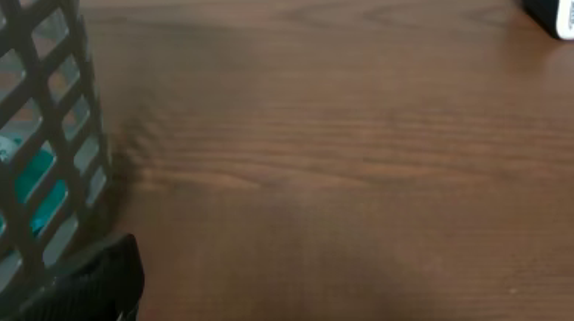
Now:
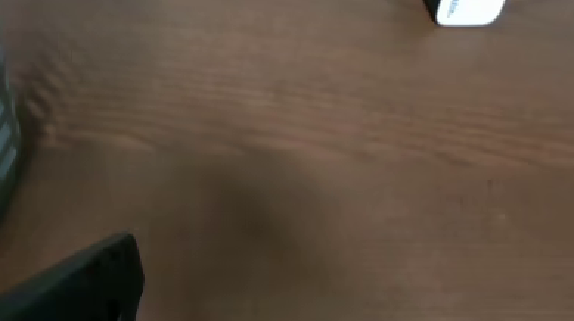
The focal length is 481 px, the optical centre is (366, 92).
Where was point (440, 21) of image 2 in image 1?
[561, 34]
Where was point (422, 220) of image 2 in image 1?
out of view
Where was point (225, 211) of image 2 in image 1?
[344, 247]
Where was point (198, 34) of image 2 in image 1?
[297, 74]
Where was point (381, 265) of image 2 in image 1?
[563, 306]
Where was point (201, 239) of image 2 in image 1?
[319, 281]
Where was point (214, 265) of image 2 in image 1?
[338, 313]
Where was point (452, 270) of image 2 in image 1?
out of view
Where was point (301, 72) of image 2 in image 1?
[414, 98]
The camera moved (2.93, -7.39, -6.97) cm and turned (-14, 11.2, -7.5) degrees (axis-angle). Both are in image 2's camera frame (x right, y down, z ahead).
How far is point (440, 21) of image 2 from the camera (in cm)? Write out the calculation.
Match in image 1: (561, 34)
Lens distortion: small
Corrected for the turn = (561, 34) rotated by (14, -11.2, 7.5) degrees = (479, -63)
Parallax in y = -63 - 21 = -84 px
Pixels from centre = -63 - 92 = -155 px
Depth = (focal length * move down - pixels from centre * move ahead) / parallax = (481 * (-7.39) - (-155) * (-6.97)) / (-84) = (-3554.59 - 1080.35) / (-84) = -4634.94 / (-84) = 55.2 cm
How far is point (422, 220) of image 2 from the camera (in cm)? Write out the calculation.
Match in image 1: out of view, so can't triangulate
Depth by eye ~ 39.7 cm
